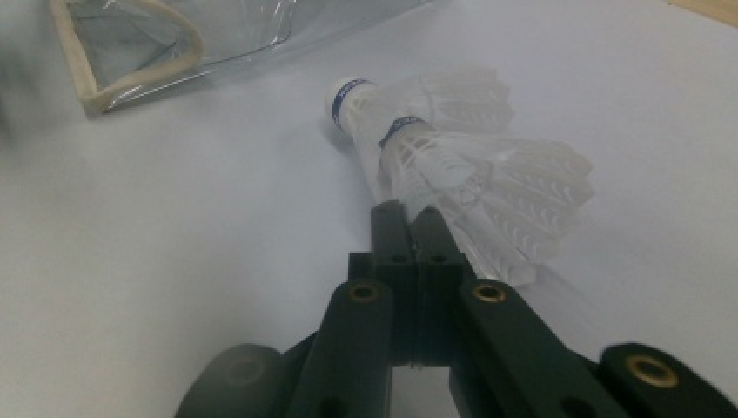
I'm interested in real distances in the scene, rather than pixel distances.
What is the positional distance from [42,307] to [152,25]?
0.190m

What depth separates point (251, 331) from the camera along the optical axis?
0.424 feet

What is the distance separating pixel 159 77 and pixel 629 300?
241 mm

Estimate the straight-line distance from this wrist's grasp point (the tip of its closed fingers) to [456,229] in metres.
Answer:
0.018

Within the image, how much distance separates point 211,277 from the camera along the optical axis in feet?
0.467

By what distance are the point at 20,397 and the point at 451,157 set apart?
15.7 centimetres

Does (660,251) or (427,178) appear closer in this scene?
(427,178)

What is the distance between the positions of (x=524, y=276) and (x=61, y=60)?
0.292 m

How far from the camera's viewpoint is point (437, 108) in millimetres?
148

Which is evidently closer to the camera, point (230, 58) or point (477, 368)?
point (477, 368)

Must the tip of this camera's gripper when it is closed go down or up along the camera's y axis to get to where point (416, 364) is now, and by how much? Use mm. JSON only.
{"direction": "down", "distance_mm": 26}

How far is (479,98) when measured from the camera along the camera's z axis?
0.150 m

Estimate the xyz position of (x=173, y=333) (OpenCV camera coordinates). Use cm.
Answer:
(-6.8, 4.3, 13.0)

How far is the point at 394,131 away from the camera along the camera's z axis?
0.135m

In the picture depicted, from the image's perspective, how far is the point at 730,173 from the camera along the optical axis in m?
0.160

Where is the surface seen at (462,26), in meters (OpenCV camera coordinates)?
(0.060, -0.116, 0.239)

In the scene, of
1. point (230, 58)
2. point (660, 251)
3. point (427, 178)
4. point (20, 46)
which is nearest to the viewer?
point (427, 178)

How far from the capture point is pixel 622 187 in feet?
0.519

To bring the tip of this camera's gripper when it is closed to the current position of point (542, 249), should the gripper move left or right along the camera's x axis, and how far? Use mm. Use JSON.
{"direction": "right", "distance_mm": 46}

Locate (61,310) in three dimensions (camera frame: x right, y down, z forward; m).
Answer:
(-0.112, 0.037, 0.137)

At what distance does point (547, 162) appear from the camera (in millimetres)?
115

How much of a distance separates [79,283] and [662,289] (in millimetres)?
214

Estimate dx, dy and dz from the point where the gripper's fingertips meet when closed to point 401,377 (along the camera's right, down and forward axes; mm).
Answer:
(1, 44, 4)

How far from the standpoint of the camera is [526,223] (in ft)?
0.385

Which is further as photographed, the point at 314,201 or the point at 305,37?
the point at 305,37

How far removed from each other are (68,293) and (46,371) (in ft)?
0.093

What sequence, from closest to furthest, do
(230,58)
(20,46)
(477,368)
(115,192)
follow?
(477,368) < (115,192) < (230,58) < (20,46)
